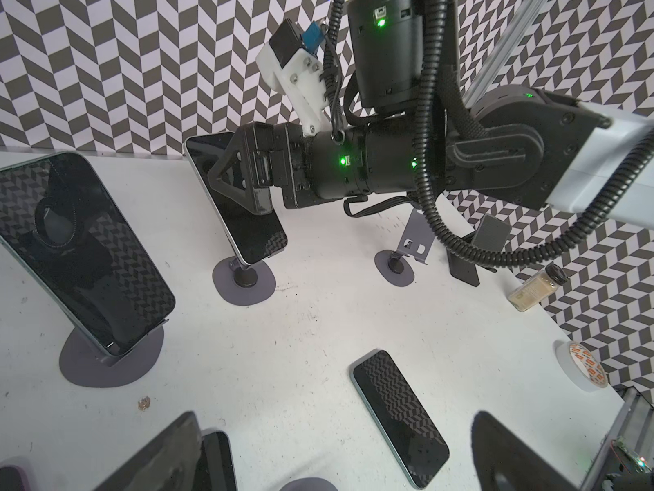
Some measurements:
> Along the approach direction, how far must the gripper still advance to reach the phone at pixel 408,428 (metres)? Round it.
0.16 m.
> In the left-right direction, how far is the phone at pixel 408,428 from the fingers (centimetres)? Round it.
10 cm right.
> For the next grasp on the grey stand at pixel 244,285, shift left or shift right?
Left.
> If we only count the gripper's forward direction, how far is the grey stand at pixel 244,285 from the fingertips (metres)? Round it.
0.28 m.
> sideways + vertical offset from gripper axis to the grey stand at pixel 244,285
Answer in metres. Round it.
0.12 m left, then 0.11 m down.
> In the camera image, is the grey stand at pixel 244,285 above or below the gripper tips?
Above.
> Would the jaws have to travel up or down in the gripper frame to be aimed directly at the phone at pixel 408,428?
Down.
